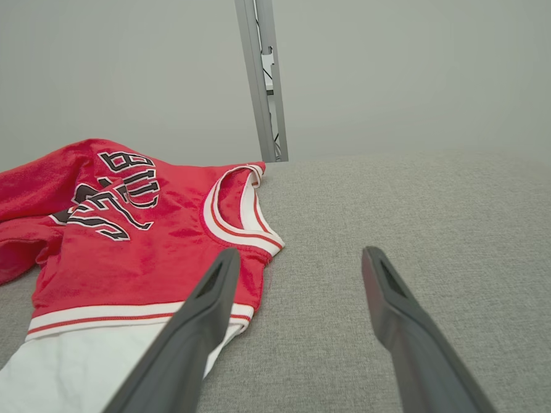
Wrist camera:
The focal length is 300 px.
How much is the distance from the surface at <395, 183> to the surface at <97, 398>? I need it in metres. Use a full sentence.
Answer:
The vector from the surface at <395, 183> to the surface at <97, 398> has a length of 0.337 meters.
How much is the distance from the surface at <495, 111> to the surface at <63, 73>? I need it in metres. Use a full sentence.
Answer:
The vector from the surface at <495, 111> to the surface at <63, 73> has a length of 0.972 meters.
How much is the distance from the surface at <508, 367> to the surface at <34, 92>? I need it in metres. Use a full sentence.
Answer:
The vector from the surface at <508, 367> to the surface at <34, 92> has a length of 0.930 meters.
distance camera the surface at <395, 183>
I need it in metres. Use a full sentence.
Answer:
From the viewpoint of this photo, the surface at <395, 183> is 0.359 meters away.
Of the surface at <63, 73> and the surface at <174, 241>, which one is farther from the camera? Use a full sentence.
Answer:
Comparing the surface at <174, 241> with the surface at <63, 73>, the object at greater depth is the surface at <63, 73>.
